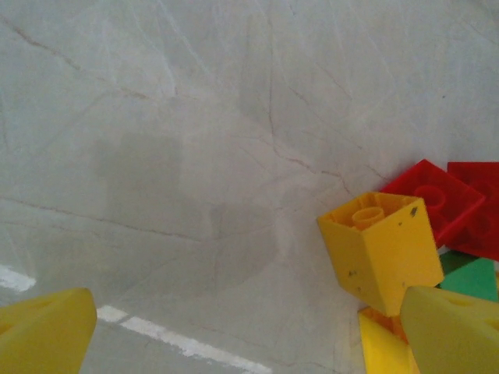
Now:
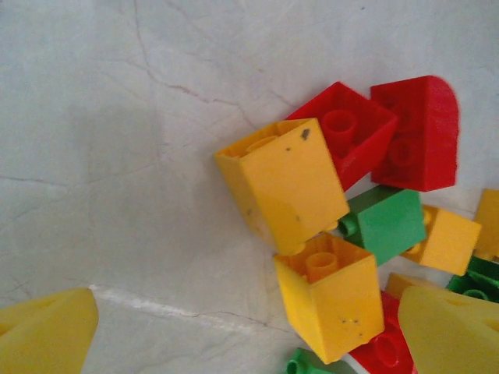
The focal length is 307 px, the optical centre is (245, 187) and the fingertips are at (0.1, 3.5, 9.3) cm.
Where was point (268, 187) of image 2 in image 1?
[382, 256]
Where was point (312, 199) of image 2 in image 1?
[415, 268]
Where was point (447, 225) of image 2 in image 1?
out of view
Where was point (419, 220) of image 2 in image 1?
[493, 286]
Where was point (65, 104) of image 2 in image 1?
[209, 172]
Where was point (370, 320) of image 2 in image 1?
out of view
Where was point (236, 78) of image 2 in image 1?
[340, 153]
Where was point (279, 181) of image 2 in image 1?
[390, 251]
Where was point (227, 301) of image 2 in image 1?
[316, 352]
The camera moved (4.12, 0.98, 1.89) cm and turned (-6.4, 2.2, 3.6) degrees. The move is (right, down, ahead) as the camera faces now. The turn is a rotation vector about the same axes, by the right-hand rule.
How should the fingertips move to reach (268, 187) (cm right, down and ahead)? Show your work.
In image 1: (382, 256)
Lens distortion: small
With the camera's turn undone = (382, 256) rotated by (6.4, -2.2, -3.6) degrees = (369, 212)
Shift in x = 369 − 268 = 101 px
Pixels from centre = 369 − 245 = 124 px
Depth = (focal length × move right − pixels from centre × move ahead) / shift = (307 × 4.12 − 124 × 1.89) / 101 = (1264.84 − 234.36) / 101 = 1030.48 / 101 = 10.2 cm
Right of the camera = (x − centre x) × depth / focal length = (268 − 245) × 10.2 / 307 = 0.8 cm
Down from the camera = (y − centre y) × depth / focal length = (187 − 187) × 10.2 / 307 = 0.0 cm
Offset = (right, down, depth) − fingertips = (0.8, 0.0, 10.2) − (0.1, 3.5, 9.3) = (0.7, -3.5, 0.9) cm
Between the fingers? no
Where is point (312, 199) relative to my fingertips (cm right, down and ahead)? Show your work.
In image 1: (415, 268)
Lens distortion: small
With the camera's turn undone = (415, 268) rotated by (6.4, -2.2, -3.6) degrees = (400, 221)
Shift in x = 400 − 312 = 88 px
Pixels from centre = 400 − 245 = 155 px
Depth = (focal length × move right − pixels from centre × move ahead) / shift = (307 × 4.12 − 155 × 1.89) / 88 = (1264.84 − 292.95) / 88 = 971.89 / 88 = 11.0 cm
Right of the camera = (x − centre x) × depth / focal length = (312 − 245) × 11.0 / 307 = 2.4 cm
Down from the camera = (y − centre y) × depth / focal length = (199 − 187) × 11.0 / 307 = 0.4 cm
Offset = (right, down, depth) − fingertips = (2.4, 0.4, 11.0) − (0.1, 3.5, 9.3) = (2.3, -3.1, 1.7) cm
Between the fingers? no
